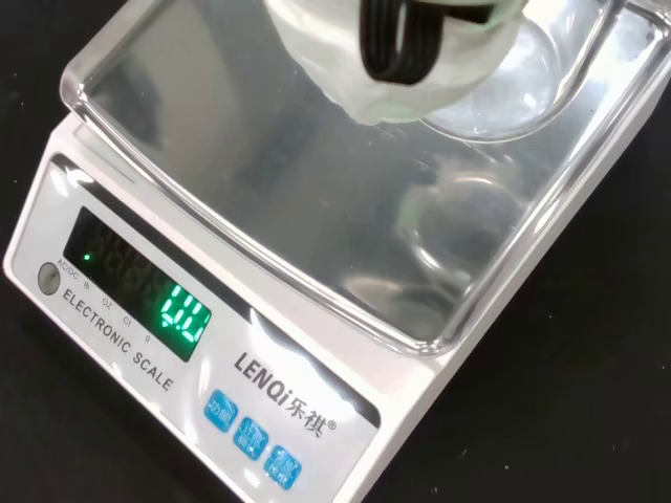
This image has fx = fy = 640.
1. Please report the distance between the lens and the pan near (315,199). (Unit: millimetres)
It's 228 millimetres away.
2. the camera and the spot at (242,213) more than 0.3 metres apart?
no
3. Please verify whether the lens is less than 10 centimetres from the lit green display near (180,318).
no
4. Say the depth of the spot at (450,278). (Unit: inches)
The spot at (450,278) sits about 8.3 inches away.
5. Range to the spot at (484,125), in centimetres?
Estimated at 22.7 centimetres.
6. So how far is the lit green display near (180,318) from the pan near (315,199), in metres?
Roughly 0.074 metres in a straight line.
